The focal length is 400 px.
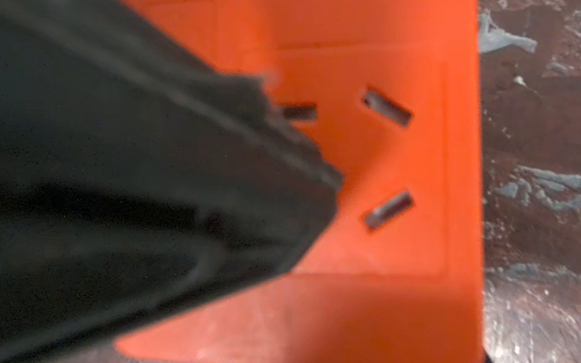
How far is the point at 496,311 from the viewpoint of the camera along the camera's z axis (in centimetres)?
14.2

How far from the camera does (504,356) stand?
0.143 m

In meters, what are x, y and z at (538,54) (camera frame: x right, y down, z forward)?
(0.087, -0.041, 0.124)

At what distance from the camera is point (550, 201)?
0.130 m

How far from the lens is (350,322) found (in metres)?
0.062

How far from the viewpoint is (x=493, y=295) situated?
0.464ft

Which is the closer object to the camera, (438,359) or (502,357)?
(438,359)

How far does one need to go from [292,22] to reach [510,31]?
106mm

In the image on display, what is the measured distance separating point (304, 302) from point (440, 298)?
20 millimetres

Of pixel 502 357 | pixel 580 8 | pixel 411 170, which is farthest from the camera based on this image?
pixel 502 357

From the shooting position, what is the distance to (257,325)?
0.067 metres

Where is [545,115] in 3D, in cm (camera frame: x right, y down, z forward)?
(9.0, -2.1, 12.7)

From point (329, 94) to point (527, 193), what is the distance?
109 mm

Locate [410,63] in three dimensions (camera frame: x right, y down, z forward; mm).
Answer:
(17, -15, 53)

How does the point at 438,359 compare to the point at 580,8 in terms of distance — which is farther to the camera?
the point at 580,8

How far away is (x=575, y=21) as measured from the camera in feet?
0.389

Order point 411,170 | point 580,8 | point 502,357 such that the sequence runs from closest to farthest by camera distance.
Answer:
point 411,170, point 580,8, point 502,357

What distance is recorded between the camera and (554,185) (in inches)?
5.07

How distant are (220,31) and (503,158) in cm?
11.2

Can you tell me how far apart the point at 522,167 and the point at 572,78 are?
3.4 cm

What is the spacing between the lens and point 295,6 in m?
0.059

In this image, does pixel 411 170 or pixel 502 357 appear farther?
pixel 502 357

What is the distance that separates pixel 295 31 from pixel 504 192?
0.110 m
